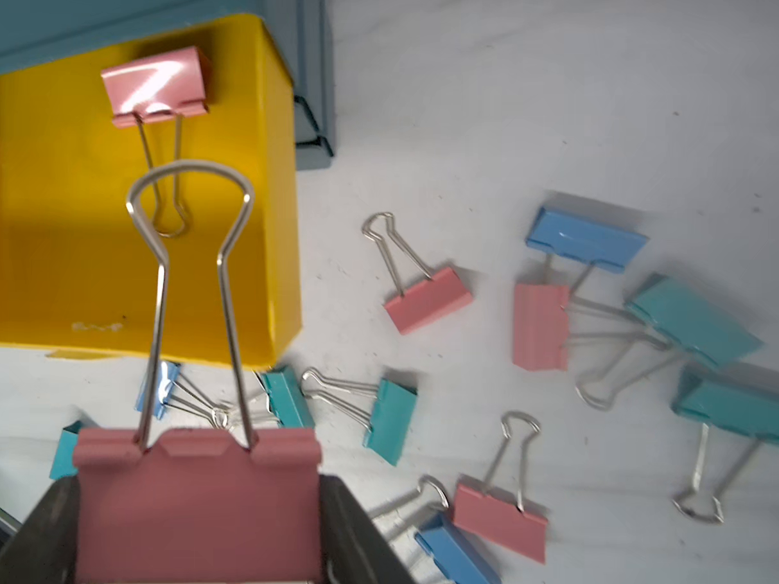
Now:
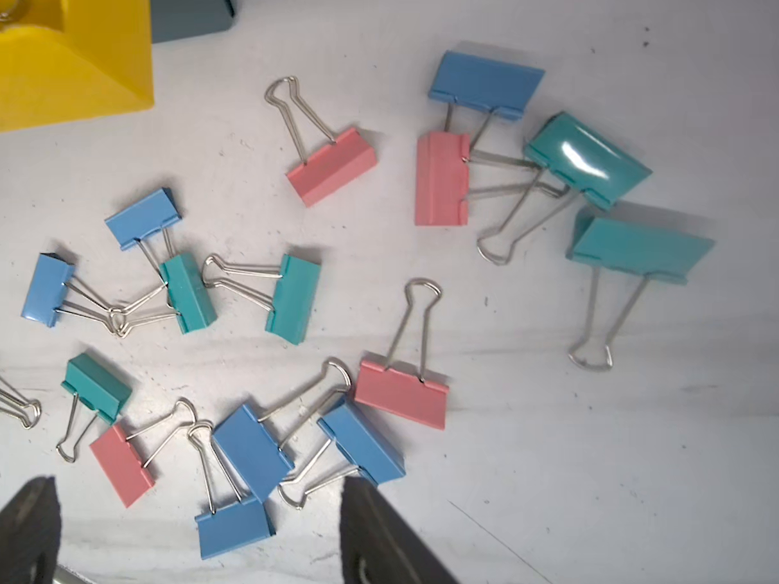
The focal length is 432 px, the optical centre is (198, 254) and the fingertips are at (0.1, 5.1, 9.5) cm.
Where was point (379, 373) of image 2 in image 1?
[477, 498]
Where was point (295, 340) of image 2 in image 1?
[392, 460]
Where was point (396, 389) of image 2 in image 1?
[494, 515]
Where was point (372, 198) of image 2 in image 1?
[469, 332]
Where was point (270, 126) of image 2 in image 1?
[366, 256]
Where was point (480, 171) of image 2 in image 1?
[580, 318]
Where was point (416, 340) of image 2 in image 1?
[514, 469]
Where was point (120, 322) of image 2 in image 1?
[223, 420]
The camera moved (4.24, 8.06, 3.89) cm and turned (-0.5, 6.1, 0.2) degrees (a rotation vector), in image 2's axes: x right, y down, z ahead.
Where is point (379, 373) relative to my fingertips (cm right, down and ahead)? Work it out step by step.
In image 1: (477, 498)
Lens distortion: small, but non-square pixels can throw off triangulation
Depth by eye ≈ 26.9 cm
Right of the camera ≈ 11.3 cm
Down from the camera ≈ 6.9 cm
Offset = (right, down, depth) - fingertips = (11.3, 6.9, 26.9) - (0.1, 5.1, 9.5) = (11.2, 1.8, 17.4) cm
Between the fingers? no
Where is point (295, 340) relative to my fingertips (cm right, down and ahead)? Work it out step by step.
In image 1: (392, 460)
Lens distortion: small, but non-square pixels can throw off triangulation
Depth by eye ≈ 27.8 cm
Right of the camera ≈ 6.2 cm
Down from the camera ≈ 5.1 cm
Offset = (right, down, depth) - fingertips = (6.2, 5.1, 27.8) - (0.1, 5.1, 9.5) = (6.1, 0.0, 18.3) cm
Between the fingers? no
